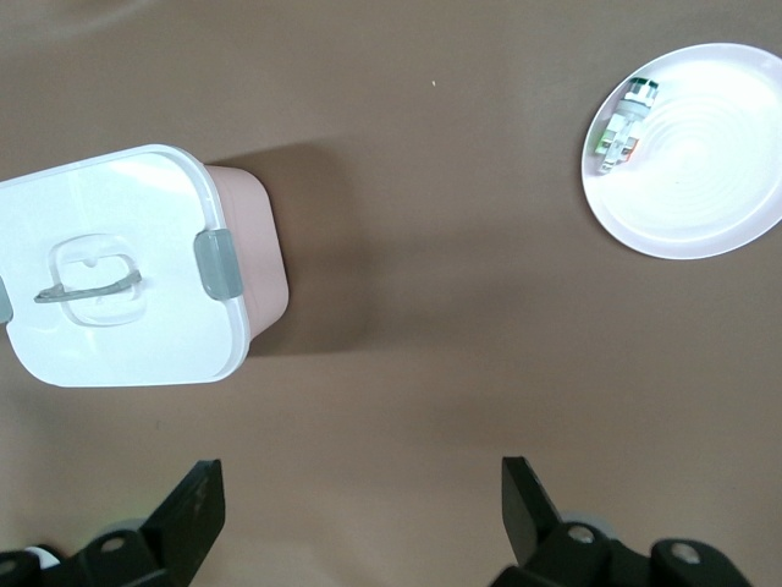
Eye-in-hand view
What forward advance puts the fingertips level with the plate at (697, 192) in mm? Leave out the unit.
286

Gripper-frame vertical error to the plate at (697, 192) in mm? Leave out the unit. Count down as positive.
-123

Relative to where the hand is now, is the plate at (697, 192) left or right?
right

